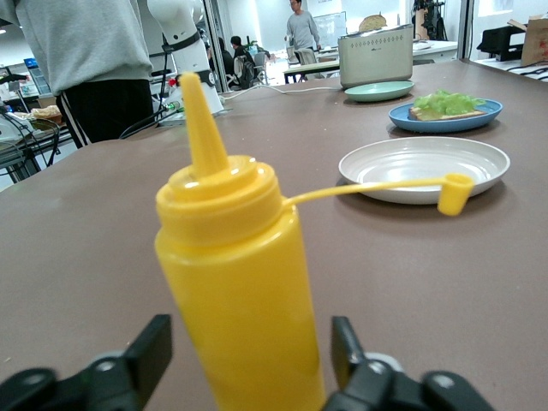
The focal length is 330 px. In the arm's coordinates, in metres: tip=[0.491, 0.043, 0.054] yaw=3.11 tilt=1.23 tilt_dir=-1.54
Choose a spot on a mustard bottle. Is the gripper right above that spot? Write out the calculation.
Mustard bottle: at (231, 248)
Where the gripper would land: (276, 404)
Error right in the image ≈ 0.011 m (measured parallel to the ground, though from here the point appears left of the landing spot)
Error up in the image ≈ -0.044 m (measured parallel to the ground, though from here the point appears above the landing spot)
Image right, in the arm's axes = (cos(yaw), sin(yaw)) = (cos(3.11), sin(3.11)) = (-1.000, 0.032)
Image up, in the arm's axes = (-sin(yaw), cos(yaw)) = (-0.032, -1.000)
Move = error right * image right + error up * image up = 0.011 * (-1.000, 0.032) + (-0.044) * (-0.032, -1.000) = (-0.010, 0.044) m
Target = tip + move = (0.491, 0.043) + (-0.010, 0.044) = (0.481, 0.087) m
Distance to move = sqrt((-0.010)^2 + 0.044^2) = 0.045 m
Lined up (within 0.02 m)? 0.045 >= 0.02, so no
